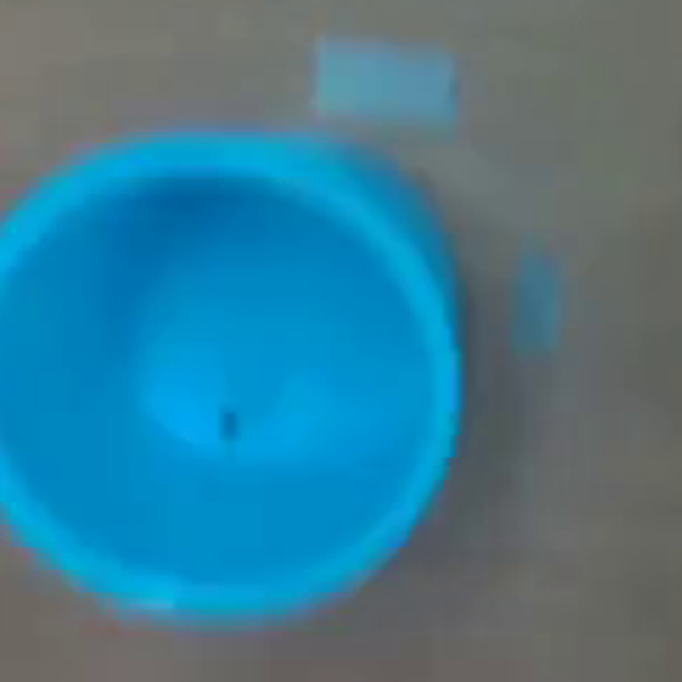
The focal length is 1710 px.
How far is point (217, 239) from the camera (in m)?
0.400
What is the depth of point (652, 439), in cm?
40.9
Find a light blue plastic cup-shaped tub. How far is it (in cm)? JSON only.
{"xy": [206, 352], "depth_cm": 40.5}
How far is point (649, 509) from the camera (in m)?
0.412
